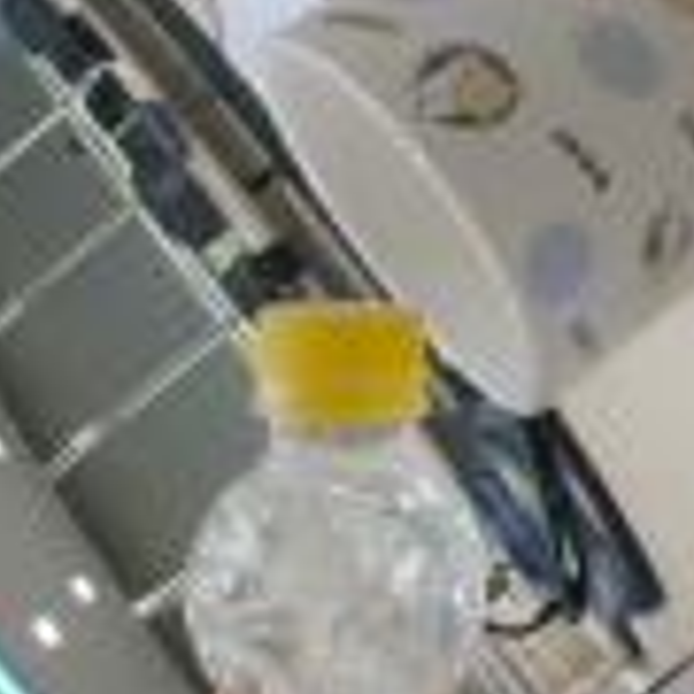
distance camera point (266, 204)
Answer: That's 61.7 in.
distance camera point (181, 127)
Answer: That's 61.0 in.
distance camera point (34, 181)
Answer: That's 217.4 in.
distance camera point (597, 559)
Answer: That's 17.0 in.
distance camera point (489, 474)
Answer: That's 19.0 in.
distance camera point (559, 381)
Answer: That's 4.6 in.
